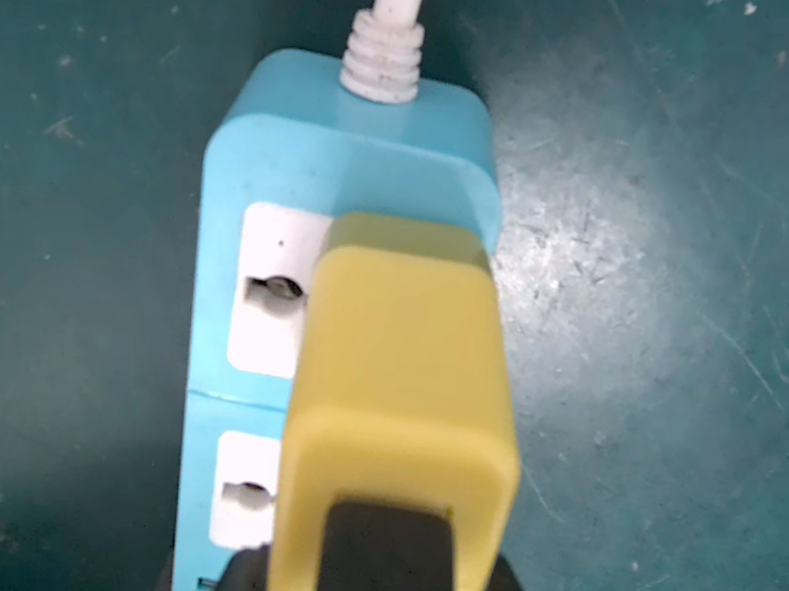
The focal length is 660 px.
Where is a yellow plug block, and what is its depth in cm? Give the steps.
Pixel: (401, 416)
Endpoints: (283, 434), (517, 458)
Size in pixels = sqrt((517 - 283)^2 + (458 - 434)^2) = 235 px
Actual size: about 2.6 cm
Distance from the camera = focal length * actual size / size in pixels = 660 * 2.6 / 235 = 7.3 cm
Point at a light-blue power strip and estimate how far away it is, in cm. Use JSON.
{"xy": [316, 153], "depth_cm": 9.8}
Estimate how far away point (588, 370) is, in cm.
15.8
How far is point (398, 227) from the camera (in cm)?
9.9
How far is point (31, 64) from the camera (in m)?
0.139
